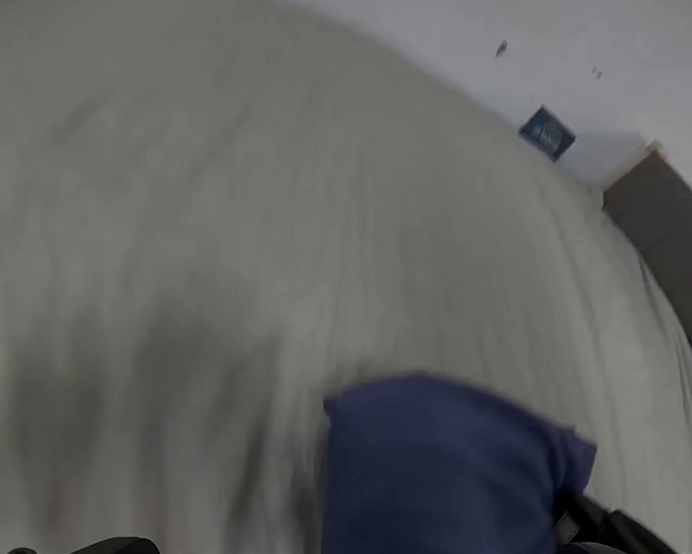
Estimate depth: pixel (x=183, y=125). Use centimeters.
24.8 cm
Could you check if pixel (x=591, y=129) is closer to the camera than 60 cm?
no
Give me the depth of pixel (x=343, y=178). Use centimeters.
29.5 cm
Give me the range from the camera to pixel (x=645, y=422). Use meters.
0.362 m
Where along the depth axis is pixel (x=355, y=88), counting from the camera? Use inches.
18.0 in
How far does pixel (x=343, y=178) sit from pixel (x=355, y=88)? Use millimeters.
236 mm
